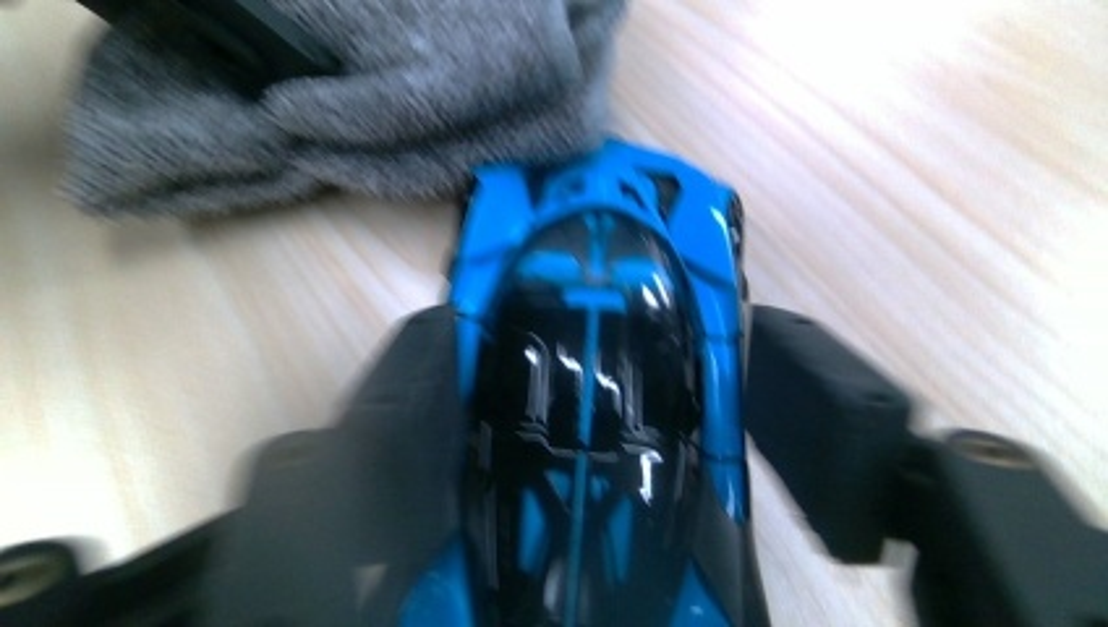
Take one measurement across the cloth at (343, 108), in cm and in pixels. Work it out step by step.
Real size: about 12.9 cm
Edge pixels: (74, 108), (602, 108)
Apparent size = 602 - 74 = 528 px
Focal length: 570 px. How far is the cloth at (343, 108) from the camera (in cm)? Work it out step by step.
Distance = focal length * real size / apparent size = 570 * 12.9 / 528 = 13.9 cm
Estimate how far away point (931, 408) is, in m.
0.133
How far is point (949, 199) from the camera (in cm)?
16.1
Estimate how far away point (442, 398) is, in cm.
7.7
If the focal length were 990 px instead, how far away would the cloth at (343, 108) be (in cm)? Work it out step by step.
Distance = focal length * real size / apparent size = 990 * 12.9 / 528 = 24.2 cm
